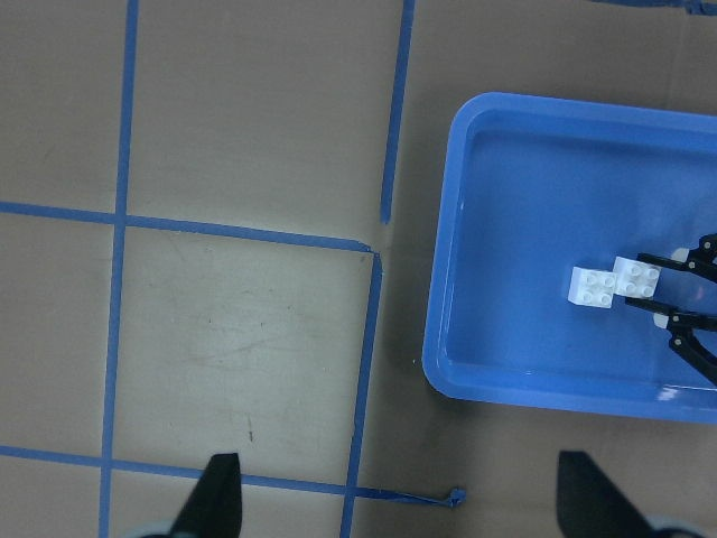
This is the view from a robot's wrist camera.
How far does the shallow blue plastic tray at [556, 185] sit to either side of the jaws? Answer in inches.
Right 6.5 inches.

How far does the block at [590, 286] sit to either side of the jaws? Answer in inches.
Right 7.5 inches.

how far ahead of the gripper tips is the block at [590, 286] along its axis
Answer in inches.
11.9 inches.

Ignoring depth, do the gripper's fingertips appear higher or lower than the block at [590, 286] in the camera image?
Lower.

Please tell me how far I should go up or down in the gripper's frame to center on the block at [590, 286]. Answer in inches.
Up 0.5 inches.

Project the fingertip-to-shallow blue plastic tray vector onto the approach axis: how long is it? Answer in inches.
12.6 inches.

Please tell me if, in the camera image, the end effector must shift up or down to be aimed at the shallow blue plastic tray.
Up.

